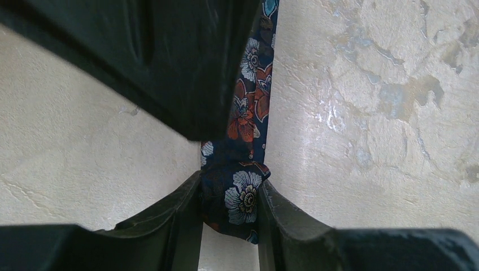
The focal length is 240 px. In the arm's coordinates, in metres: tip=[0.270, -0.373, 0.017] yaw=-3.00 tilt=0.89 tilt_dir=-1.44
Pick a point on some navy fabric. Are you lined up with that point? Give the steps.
Navy fabric: at (235, 171)
Where the gripper would land if lowered straight down: (230, 176)
Offset right in the image ≈ 0.003 m
Offset up in the image ≈ 0.005 m
Image right, in the arm's axes = (cos(yaw), sin(yaw)) = (cos(-3.00), sin(-3.00)) = (-0.990, -0.141)
Image up, in the arm's axes = (-sin(yaw), cos(yaw)) = (0.141, -0.990)
Move = offset right * image right + offset up * image up = 0.003 * (-0.990, -0.141) + 0.005 * (0.141, -0.990) = (-0.002, -0.005) m
Goal = tip + move = (0.270, -0.373) + (-0.002, -0.005) = (0.268, -0.378) m
Distance to move = sqrt((-0.002)^2 + (-0.005)^2) = 0.005 m
Lined up (within 0.02 m)? 0.005 < 0.02, so yes
